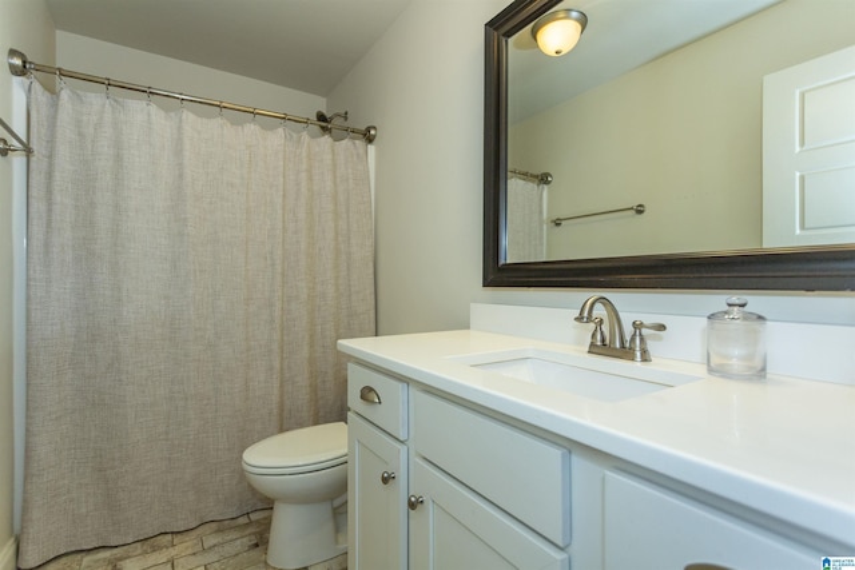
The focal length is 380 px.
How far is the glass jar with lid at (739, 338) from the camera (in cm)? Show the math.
Endpoints: (736, 296), (736, 378)
Physical size ≈ 15.4 cm
Size in the image = 378 − 296 = 82 px
Depth = focal length × physical size ÷ size in the image = 380 × 15.4 ÷ 82 = 71.4 cm
